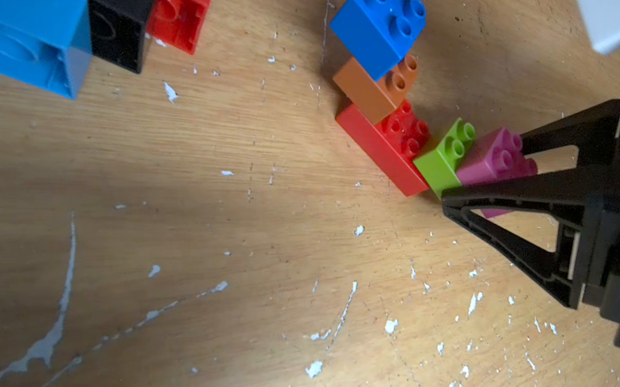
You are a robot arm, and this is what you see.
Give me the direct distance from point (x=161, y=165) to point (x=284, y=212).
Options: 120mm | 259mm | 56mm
56mm
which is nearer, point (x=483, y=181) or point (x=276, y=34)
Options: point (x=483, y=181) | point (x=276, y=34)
point (x=483, y=181)
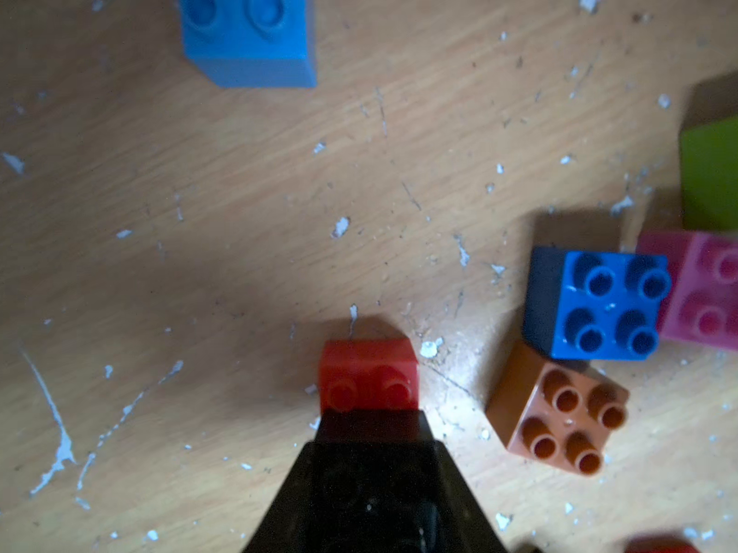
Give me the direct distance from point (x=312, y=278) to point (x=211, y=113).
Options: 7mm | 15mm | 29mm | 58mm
58mm
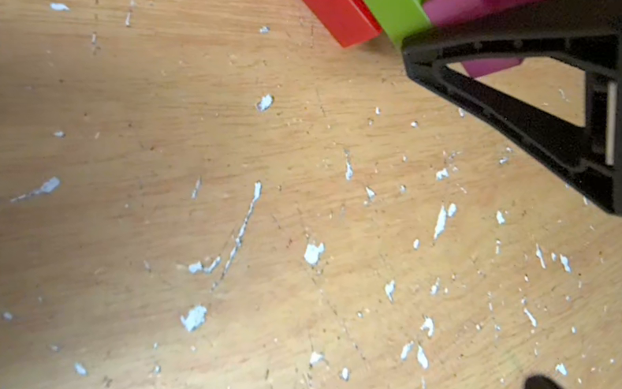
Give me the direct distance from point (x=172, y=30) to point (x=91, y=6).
27mm
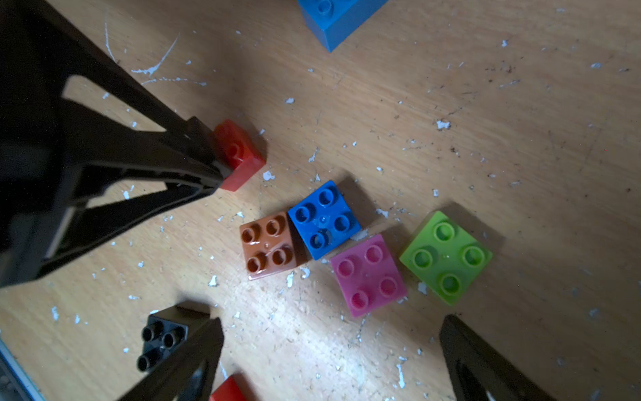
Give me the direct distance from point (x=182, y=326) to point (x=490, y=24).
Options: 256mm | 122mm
256mm
